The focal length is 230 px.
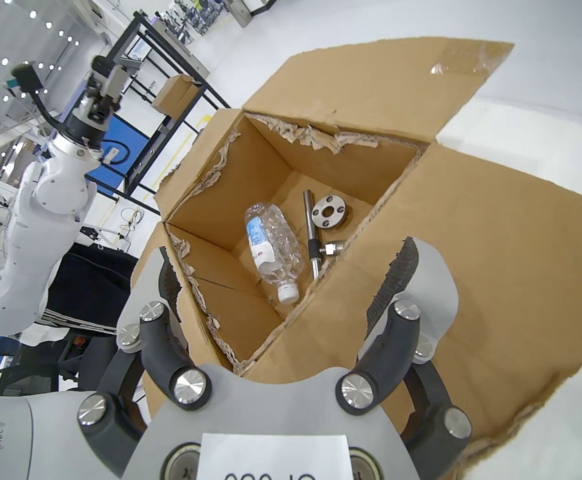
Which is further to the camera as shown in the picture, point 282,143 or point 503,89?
point 503,89

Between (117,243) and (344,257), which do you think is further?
(117,243)

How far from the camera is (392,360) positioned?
74 millimetres

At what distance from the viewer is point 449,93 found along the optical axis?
164 mm

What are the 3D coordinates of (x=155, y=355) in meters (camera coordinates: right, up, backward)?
(-0.044, -0.037, -0.071)

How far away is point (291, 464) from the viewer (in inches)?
2.50

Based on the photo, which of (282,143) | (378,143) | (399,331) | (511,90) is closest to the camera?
(399,331)

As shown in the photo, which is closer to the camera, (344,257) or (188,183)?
(344,257)

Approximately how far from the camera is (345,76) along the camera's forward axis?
0.242 meters

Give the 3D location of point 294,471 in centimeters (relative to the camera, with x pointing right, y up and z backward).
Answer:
(0.1, -6.6, -6.3)

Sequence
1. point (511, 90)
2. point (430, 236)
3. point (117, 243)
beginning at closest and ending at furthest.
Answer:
point (430, 236), point (511, 90), point (117, 243)

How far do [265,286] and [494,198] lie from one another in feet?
1.101

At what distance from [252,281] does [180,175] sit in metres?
0.243

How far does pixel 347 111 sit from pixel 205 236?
335 millimetres

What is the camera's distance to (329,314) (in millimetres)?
167

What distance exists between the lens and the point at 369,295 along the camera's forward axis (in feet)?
0.516

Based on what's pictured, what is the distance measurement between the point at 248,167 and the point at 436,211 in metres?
0.333

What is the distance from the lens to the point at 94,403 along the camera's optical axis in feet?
0.227

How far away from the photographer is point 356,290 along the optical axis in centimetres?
16.2

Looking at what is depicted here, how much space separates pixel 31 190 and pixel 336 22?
8.570 ft

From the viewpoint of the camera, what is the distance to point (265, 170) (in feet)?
1.418

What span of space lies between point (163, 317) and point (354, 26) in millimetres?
2492

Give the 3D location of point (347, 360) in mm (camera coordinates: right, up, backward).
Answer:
(36, -82, -155)
